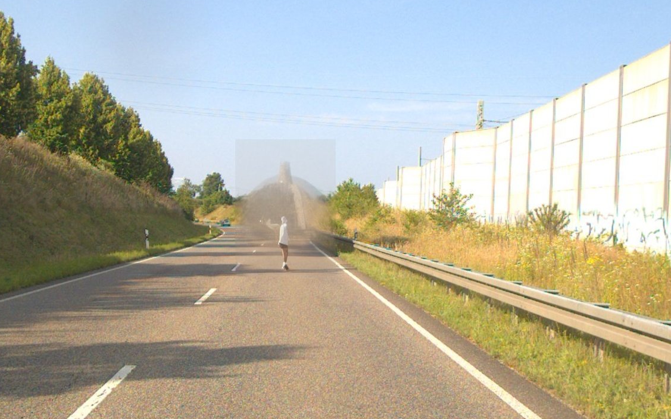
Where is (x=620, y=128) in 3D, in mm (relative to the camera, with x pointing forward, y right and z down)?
(34267, 10043, -2708)

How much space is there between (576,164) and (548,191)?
4822 mm

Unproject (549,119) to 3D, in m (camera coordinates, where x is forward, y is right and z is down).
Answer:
(45.28, 10.01, -4.01)

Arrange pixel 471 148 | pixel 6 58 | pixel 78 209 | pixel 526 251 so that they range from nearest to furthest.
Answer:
1. pixel 526 251
2. pixel 6 58
3. pixel 78 209
4. pixel 471 148

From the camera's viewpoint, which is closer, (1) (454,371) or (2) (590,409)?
(2) (590,409)

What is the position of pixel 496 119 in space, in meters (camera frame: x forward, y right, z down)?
(66.04, 10.96, -5.84)

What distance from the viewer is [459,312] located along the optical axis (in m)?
15.4

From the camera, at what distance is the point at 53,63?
65.9 meters

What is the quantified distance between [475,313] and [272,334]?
3.80 metres

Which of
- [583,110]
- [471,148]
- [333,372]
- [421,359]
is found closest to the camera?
[333,372]

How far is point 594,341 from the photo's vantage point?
10.8 m

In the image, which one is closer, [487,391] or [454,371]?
[487,391]

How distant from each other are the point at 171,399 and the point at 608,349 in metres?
5.11

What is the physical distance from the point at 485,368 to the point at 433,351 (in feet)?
4.16

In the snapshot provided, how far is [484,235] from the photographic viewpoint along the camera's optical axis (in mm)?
31493

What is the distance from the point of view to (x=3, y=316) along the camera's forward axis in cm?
1457

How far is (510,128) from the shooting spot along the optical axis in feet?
181

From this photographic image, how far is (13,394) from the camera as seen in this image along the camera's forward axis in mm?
8177

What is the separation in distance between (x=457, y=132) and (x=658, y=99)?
33.3m

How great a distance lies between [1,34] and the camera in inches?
1944

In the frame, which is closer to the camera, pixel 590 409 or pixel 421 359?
pixel 590 409

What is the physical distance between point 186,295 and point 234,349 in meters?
7.74

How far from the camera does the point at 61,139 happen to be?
65627mm
